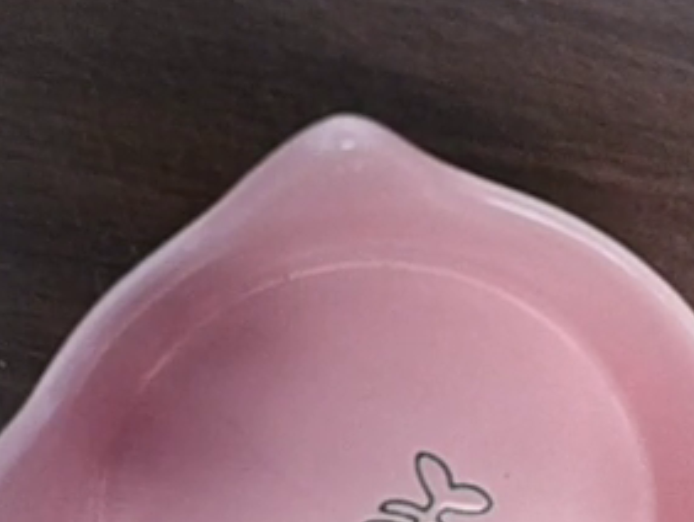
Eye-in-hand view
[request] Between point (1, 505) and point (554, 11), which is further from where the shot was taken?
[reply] My answer is point (554, 11).
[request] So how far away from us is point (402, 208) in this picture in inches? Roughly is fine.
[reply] Looks like 5 inches.
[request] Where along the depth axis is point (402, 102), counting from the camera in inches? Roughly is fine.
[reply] I'd say 7 inches.
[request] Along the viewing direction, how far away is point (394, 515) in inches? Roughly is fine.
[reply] Somewhere near 6 inches.
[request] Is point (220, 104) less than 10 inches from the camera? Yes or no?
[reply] Yes
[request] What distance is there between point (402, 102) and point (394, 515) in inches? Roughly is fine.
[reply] I get 3 inches.
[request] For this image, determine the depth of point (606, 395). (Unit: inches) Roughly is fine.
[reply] The depth is 6 inches.
